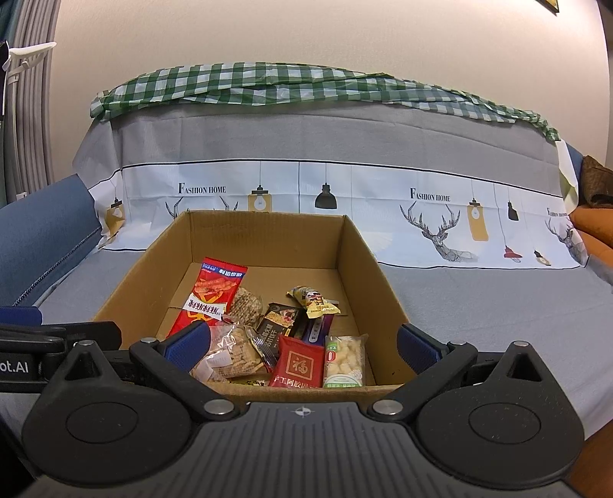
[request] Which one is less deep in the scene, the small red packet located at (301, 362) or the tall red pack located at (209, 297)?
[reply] the small red packet
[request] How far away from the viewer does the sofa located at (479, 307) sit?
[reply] about 46.8cm
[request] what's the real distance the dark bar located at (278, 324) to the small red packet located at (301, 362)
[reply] about 7.4cm
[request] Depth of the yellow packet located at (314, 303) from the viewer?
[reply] about 34.4cm
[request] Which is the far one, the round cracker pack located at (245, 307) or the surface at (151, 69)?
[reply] the surface at (151, 69)
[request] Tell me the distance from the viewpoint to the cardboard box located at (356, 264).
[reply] about 40.0cm
